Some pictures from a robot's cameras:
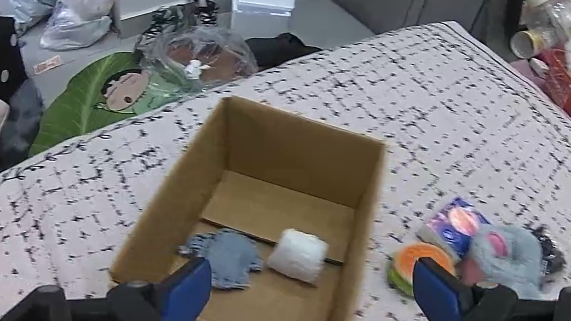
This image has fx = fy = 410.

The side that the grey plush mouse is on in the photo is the right.
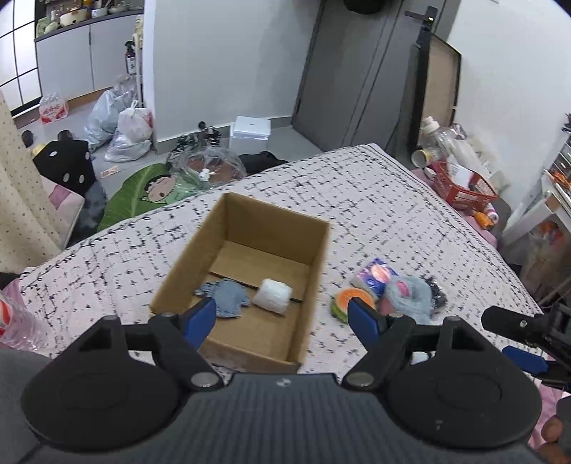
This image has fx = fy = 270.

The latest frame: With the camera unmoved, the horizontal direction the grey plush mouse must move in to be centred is left.
